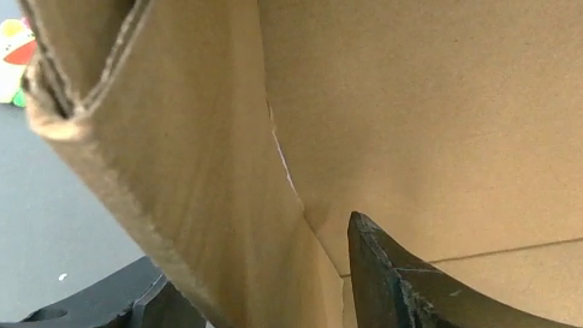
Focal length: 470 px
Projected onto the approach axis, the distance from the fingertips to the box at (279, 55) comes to two centimetres.
